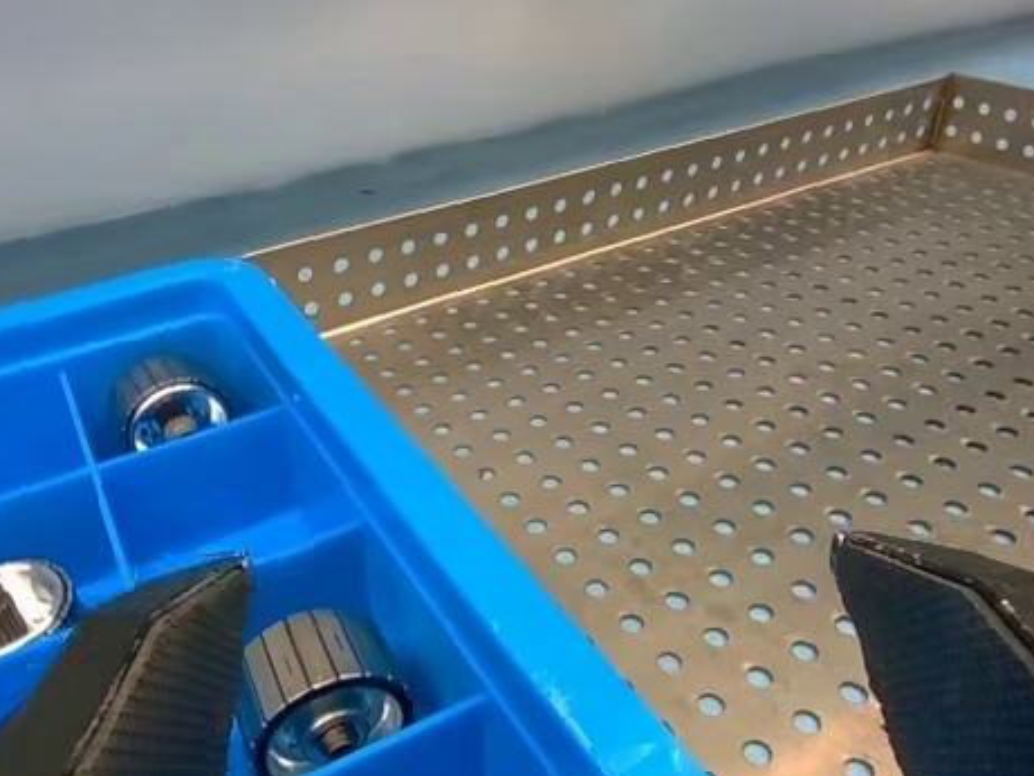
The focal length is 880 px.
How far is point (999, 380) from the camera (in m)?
0.322
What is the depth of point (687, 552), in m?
0.260
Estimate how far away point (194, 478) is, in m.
0.235
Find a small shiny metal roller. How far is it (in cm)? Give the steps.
Position in the image: (167, 398)
Edges: (119, 413), (206, 383)
Apparent size = √((206 − 119)² + (413 − 383)²) = 92 px
Actual size ≈ 2.6 cm
Depth = focal length × actual size ÷ apparent size = 880 × 2.6 ÷ 92 = 24.9 cm
